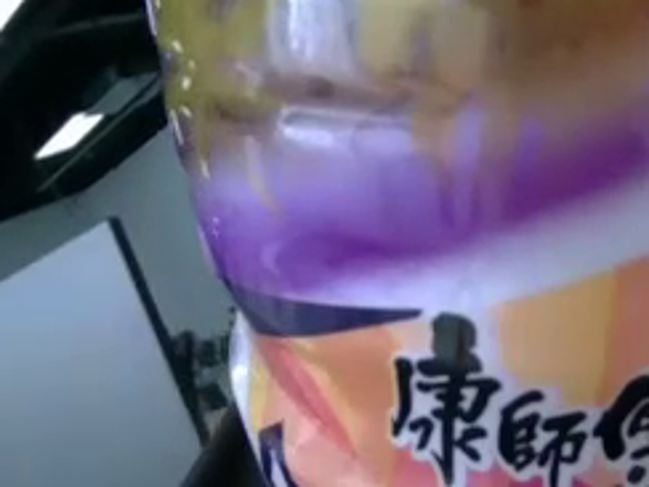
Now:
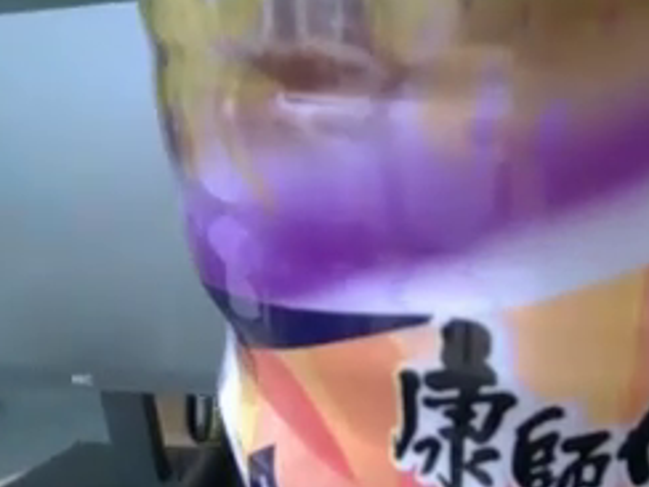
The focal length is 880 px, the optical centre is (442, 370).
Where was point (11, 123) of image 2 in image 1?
out of view
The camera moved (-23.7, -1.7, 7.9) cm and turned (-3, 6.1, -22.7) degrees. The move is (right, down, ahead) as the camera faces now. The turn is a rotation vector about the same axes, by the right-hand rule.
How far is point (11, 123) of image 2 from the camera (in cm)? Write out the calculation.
Match in image 1: out of view, so can't triangulate
Depth by eye ~ 62.2 cm
